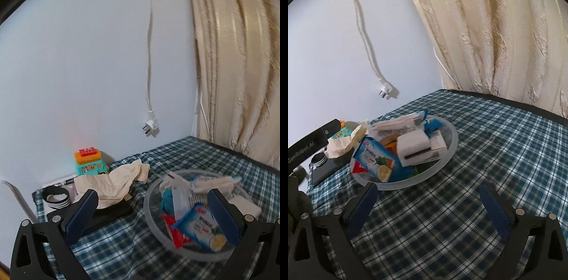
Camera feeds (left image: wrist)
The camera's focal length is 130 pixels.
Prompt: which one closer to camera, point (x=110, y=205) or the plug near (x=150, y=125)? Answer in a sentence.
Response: Looking at point (x=110, y=205) and the plug near (x=150, y=125), the camera sits closer to point (x=110, y=205).

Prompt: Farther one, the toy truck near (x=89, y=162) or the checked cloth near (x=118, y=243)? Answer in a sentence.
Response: Of the toy truck near (x=89, y=162) and the checked cloth near (x=118, y=243), the one sitting further away is the toy truck.

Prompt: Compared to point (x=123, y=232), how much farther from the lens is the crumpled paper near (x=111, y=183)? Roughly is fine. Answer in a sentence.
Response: From the camera, the crumpled paper near (x=111, y=183) is more distant than point (x=123, y=232) by 10 cm.

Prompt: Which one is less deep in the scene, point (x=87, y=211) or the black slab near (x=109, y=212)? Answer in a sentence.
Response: Of point (x=87, y=211) and the black slab near (x=109, y=212), nearest the camera position is point (x=87, y=211).

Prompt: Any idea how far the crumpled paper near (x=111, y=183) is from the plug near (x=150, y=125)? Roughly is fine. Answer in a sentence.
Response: The segment joining the crumpled paper near (x=111, y=183) and the plug near (x=150, y=125) has a length of 22 cm.

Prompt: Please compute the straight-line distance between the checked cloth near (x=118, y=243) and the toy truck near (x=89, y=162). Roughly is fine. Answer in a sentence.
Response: The toy truck near (x=89, y=162) lies at a distance from the checked cloth near (x=118, y=243) of about 19 cm.

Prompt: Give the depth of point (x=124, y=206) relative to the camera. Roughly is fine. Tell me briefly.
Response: The camera's distance to point (x=124, y=206) comes out to 23 cm.

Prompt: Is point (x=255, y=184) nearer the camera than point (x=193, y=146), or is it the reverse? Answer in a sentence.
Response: Of point (x=255, y=184) and point (x=193, y=146), the lower depth value goes to point (x=255, y=184).

